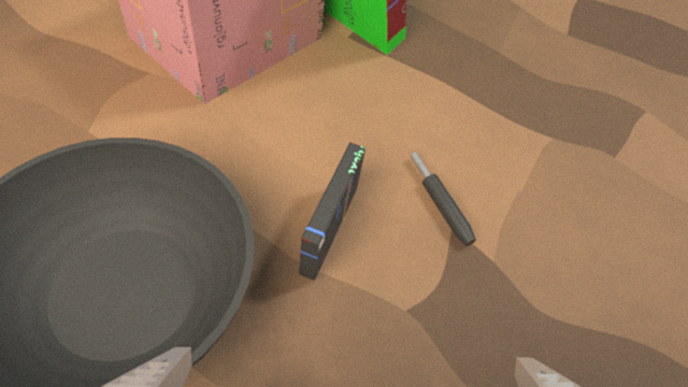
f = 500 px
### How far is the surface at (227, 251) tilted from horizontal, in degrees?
55 degrees

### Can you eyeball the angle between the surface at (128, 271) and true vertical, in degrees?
90 degrees

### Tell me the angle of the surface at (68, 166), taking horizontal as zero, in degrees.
74 degrees

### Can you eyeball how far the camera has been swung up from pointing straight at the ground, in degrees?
35 degrees

